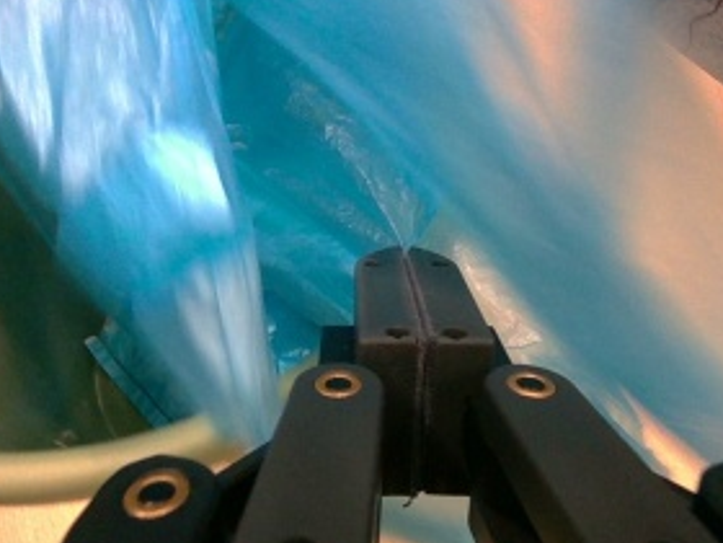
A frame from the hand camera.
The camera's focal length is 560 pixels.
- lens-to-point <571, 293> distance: 35.0 centimetres
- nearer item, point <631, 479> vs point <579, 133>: Point <631, 479>
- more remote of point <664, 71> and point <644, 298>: Point <664, 71>
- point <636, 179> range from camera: 39.3 centimetres
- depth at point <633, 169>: 39.7 centimetres
